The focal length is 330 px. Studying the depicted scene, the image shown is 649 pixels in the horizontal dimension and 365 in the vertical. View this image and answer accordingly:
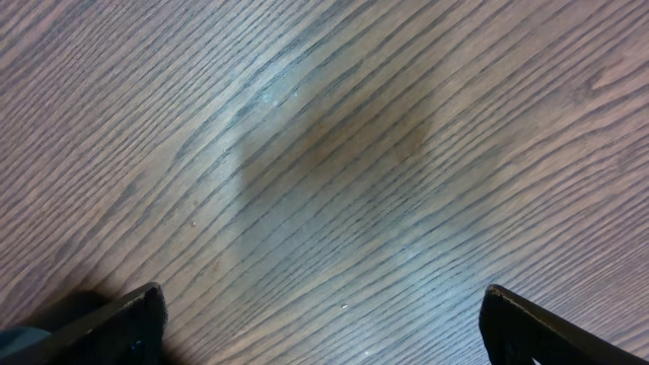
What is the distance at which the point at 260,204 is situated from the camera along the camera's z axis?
19.7cm

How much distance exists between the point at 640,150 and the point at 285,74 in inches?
8.20

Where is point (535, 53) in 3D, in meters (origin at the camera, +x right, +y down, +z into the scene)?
(0.116, -0.069, 0.176)

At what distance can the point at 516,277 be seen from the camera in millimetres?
209

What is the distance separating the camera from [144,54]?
176mm

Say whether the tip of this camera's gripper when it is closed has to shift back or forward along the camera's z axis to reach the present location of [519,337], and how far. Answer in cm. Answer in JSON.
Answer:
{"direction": "back", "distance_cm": 1.8}

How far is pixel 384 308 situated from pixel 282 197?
10.0 cm

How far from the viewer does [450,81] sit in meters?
0.180

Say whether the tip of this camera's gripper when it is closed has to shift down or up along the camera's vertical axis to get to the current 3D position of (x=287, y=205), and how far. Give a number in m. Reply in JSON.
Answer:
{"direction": "up", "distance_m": 0.020}

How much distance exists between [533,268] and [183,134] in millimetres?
230

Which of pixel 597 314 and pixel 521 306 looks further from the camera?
pixel 597 314

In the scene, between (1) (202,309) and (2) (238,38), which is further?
(1) (202,309)

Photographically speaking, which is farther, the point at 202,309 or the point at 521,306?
the point at 202,309

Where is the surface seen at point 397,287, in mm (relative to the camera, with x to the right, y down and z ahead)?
(48, 68, 210)

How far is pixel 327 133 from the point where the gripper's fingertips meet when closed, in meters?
0.111

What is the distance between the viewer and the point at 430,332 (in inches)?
8.60

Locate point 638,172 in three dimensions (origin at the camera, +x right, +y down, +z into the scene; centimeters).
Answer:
(18.6, -0.5, 19.2)

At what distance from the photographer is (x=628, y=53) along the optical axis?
0.577 feet

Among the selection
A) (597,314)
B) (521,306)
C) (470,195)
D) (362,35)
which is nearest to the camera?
(521,306)

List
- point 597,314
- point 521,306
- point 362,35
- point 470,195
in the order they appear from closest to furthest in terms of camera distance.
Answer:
1. point 521,306
2. point 362,35
3. point 470,195
4. point 597,314

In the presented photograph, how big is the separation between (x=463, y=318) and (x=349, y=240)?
95 millimetres

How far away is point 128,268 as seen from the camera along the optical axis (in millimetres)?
207

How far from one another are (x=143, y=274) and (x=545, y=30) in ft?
0.896

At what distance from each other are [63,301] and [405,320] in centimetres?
21.9

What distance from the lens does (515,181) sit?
19.3 cm

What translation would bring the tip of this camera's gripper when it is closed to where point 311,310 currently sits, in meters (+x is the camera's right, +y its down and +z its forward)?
(-0.006, 0.050, 0.120)

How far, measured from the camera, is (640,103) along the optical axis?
18.2 cm
